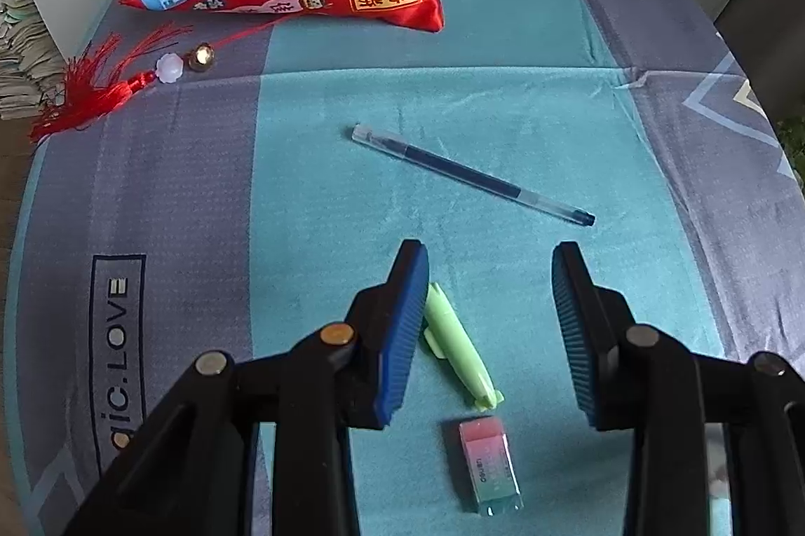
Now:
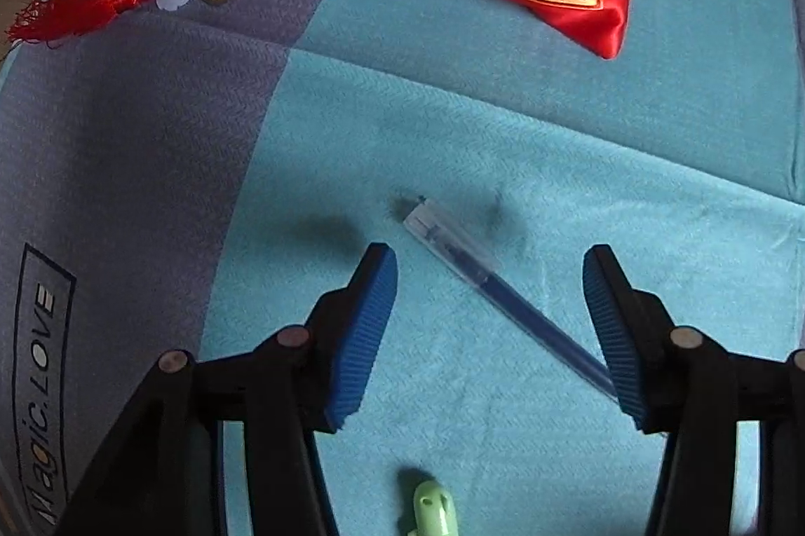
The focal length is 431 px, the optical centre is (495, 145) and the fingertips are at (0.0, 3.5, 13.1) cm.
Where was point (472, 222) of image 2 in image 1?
[389, 127]
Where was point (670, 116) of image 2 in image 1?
[489, 46]
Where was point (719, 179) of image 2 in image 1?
[531, 68]
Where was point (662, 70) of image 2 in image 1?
[478, 24]
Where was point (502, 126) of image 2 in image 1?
[387, 77]
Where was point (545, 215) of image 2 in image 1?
[429, 114]
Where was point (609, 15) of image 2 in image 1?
[428, 4]
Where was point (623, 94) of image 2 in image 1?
[454, 44]
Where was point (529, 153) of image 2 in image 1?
[407, 86]
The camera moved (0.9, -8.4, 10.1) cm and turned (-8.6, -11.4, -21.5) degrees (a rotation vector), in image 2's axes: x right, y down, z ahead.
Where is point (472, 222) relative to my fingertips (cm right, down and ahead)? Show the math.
In image 1: (389, 127)
Lens distortion: small
Without the rotation = (389, 127) rotated by (8.6, 11.4, 21.5) degrees = (499, 42)
Disparity in y = 42 − 222 = -180 px
Pixels from centre = 42 − 145 = -103 px
Depth = (focal length × move down − pixels from centre × move ahead) / disparity = (431 × (-8.4) − (-103) × 10.1) / (-180) = (-3620.4 − (-1040.3)) / (-180) = -2580.1 / (-180) = 14.3 cm
Right of the camera = (x − centre x) × depth / focal length = (472 − 495) × 14.3 / 431 = -0.8 cm
Down from the camera = (y − centre y) × depth / focal length = (222 − 145) × 14.3 / 431 = 2.6 cm
From the fingertips = (right, down, depth) − fingertips = (-0.8, 2.6, 14.3) − (0.0, 3.5, 13.1) = (-0.8, -0.9, 1.2) cm
Would the fingertips close on that exact spot? maybe
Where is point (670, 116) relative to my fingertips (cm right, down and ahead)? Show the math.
In image 1: (489, 46)
Lens distortion: small
Without the rotation = (489, 46) rotated by (8.6, 11.4, 21.5) degrees = (628, -6)
Disparity in y = -6 − 116 = -122 px
Pixels from centre = -6 − 145 = -151 px
Depth = (focal length × move down − pixels from centre × move ahead) / disparity = (431 × (-8.4) − (-151) × 10.1) / (-122) = (-3620.4 − (-1525.1)) / (-122) = -2095.3 / (-122) = 17.2 cm
Right of the camera ≈ 7.3 cm
Down from the camera ≈ -1.2 cm
From the fingertips = (right, down, depth) − fingertips = (7.3, -1.2, 17.2) − (0.0, 3.5, 13.1) = (7.3, -4.7, 4.1) cm
Would the fingertips close on that exact spot? no
